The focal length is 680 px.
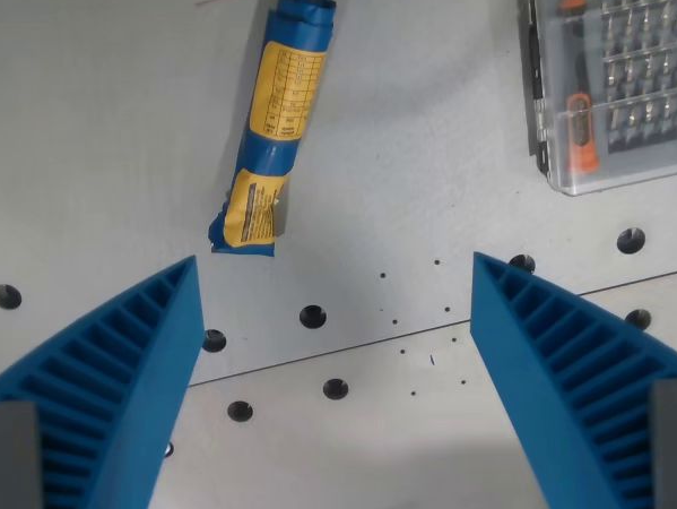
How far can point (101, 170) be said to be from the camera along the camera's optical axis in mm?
415

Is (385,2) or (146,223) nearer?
(385,2)

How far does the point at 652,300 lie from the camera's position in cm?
46.4

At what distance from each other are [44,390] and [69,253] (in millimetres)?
358

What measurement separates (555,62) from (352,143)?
0.122m

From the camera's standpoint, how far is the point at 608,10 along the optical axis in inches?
14.49

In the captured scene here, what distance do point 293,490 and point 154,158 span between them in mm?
275

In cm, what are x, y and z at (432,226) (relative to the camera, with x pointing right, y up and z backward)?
(6.0, 1.8, -43.6)

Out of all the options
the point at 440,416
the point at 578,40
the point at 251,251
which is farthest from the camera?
the point at 440,416

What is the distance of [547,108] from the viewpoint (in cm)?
39.0

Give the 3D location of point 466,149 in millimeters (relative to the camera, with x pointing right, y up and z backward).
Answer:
(77, 63, -415)

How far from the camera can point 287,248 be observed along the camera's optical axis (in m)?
0.441

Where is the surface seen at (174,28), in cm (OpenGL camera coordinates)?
(-9.0, 12.4, -38.1)

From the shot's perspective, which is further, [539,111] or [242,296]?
[242,296]

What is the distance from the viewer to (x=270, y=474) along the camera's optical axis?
519 mm

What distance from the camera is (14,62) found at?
0.387m

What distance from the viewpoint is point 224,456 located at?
1.676 feet

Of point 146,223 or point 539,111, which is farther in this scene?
point 146,223

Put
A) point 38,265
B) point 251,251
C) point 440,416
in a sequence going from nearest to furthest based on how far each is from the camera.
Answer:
point 251,251 < point 38,265 < point 440,416

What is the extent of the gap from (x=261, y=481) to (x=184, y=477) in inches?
2.28

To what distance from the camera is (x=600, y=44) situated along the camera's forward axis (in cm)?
37.5

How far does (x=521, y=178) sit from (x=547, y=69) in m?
0.070

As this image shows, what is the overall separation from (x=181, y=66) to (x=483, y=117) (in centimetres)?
17.7
